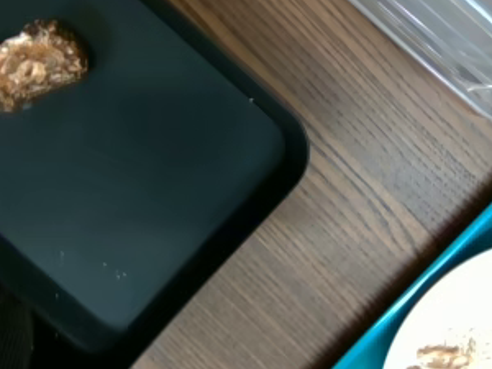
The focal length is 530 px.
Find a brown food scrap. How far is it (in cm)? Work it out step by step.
Position in the image: (10, 71)
Opposite edges: (9, 38), (33, 99)
Apparent size = sqrt((33 - 9)^2 + (99 - 38)^2) = 66 px
Physical size: about 3.3 cm
Depth = focal length * physical size / apparent size = 530 * 3.3 / 66 = 26.5 cm
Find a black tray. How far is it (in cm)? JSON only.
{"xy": [86, 200], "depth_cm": 29.6}
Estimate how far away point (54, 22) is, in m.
0.275
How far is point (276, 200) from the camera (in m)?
0.295
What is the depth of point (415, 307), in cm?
29.3
